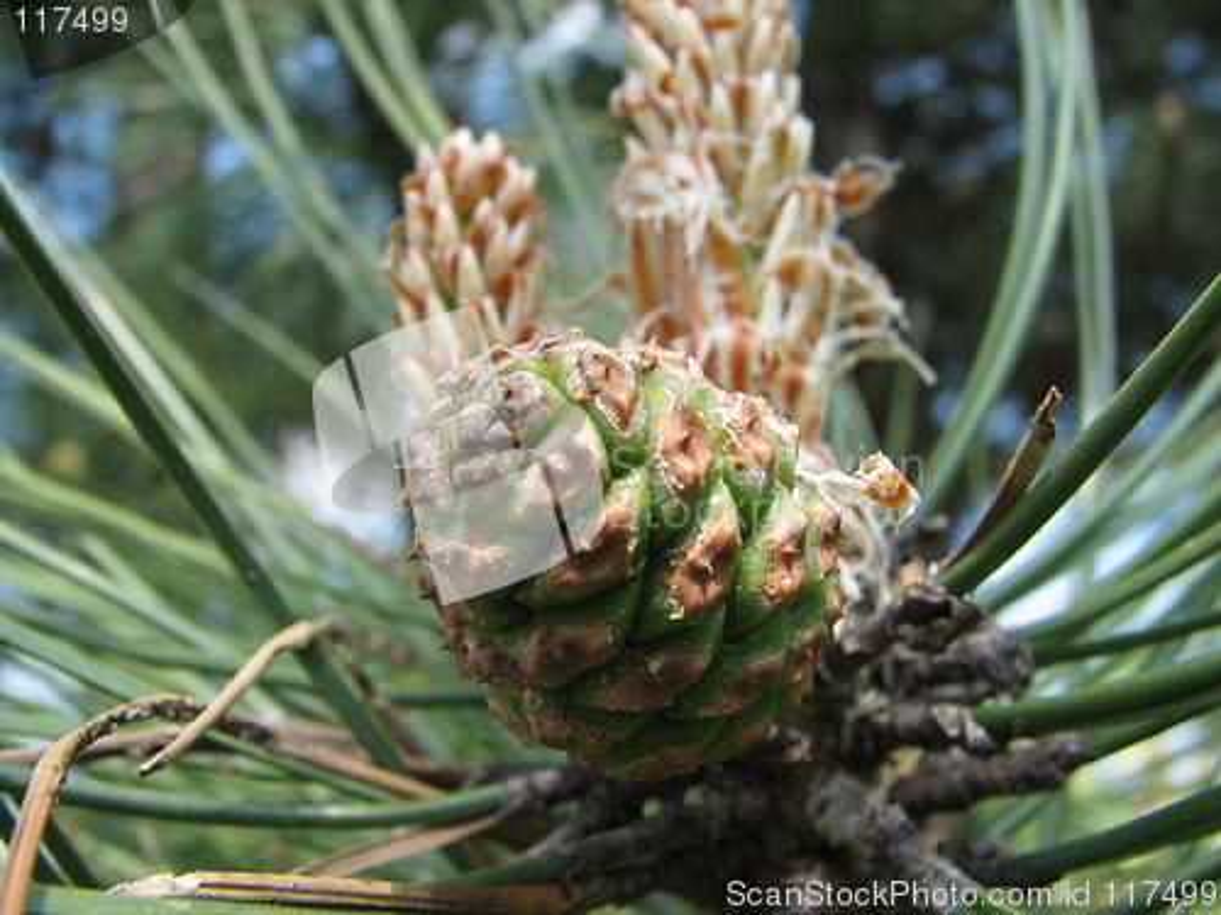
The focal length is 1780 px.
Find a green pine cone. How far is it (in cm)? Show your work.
Position in the image: (621, 552)
Endpoints: (465, 367), (768, 728)
Size in pixels = √((768 − 465)² + (728 − 367)²) = 471 px
Physical size ≈ 3.7 cm
Depth = focal length × physical size ÷ size in pixels = 1780 × 3.7 ÷ 471 = 14.0 cm
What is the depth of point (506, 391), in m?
0.14
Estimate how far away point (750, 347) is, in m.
0.18
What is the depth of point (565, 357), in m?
0.14
